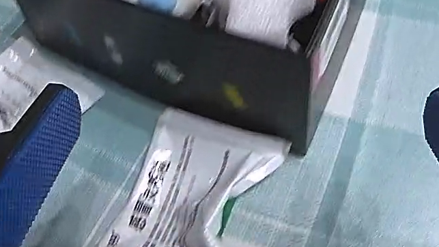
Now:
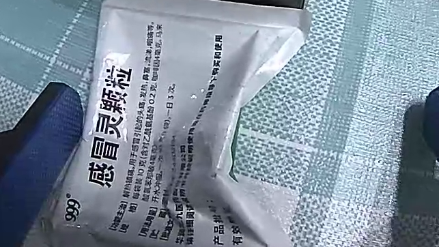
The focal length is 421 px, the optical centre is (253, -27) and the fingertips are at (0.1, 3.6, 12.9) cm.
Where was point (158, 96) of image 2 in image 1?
[183, 181]
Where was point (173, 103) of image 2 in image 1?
[192, 187]
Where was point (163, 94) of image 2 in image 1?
[187, 181]
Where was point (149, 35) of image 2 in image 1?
[185, 143]
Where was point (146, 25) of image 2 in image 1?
[184, 137]
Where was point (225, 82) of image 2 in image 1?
[225, 179]
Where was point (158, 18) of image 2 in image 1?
[192, 135]
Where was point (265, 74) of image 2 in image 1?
[251, 178]
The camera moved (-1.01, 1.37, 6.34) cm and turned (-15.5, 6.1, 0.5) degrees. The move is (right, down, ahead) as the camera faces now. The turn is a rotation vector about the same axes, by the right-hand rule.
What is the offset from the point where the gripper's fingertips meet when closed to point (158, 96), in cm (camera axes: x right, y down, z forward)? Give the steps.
Match in image 1: (183, 181)
Lens distortion: too large to triangulate
Depth ≈ 11.1 cm
Right of the camera ≈ -2.6 cm
Down from the camera ≈ 3.4 cm
From the fingertips = (right, down, depth) − fingertips = (-2.6, 3.4, 11.1) − (0.1, 3.6, 12.9) = (-2.7, -0.2, -1.8) cm
Between the fingers? maybe
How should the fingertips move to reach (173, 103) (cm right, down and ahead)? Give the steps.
Match in image 1: (192, 187)
Lens distortion: too large to triangulate
Depth ≈ 11.1 cm
Right of the camera ≈ -2.2 cm
Down from the camera ≈ 3.6 cm
From the fingertips = (right, down, depth) − fingertips = (-2.2, 3.6, 11.1) − (0.1, 3.6, 12.9) = (-2.3, 0.0, -1.8) cm
Between the fingers? maybe
